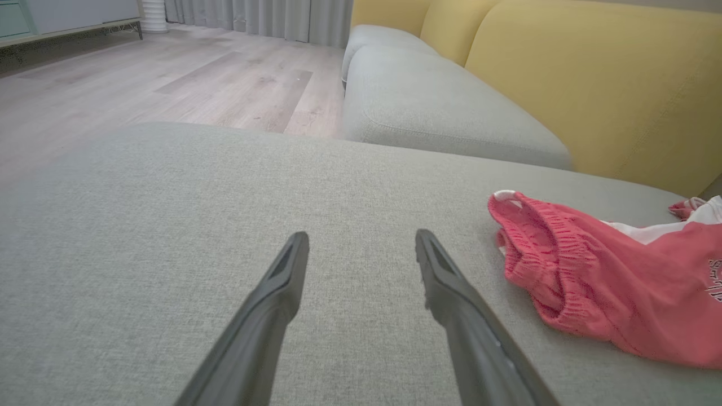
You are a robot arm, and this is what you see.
- dist the yellow backrest at (x=592, y=84) to the garment at (x=610, y=281) (inches): 30.2
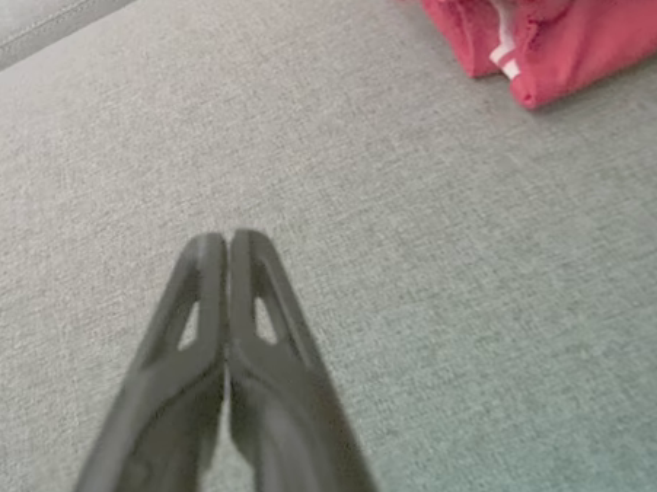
- dist the surface at (x=258, y=395) to the surface at (x=332, y=99) (inches): 7.9
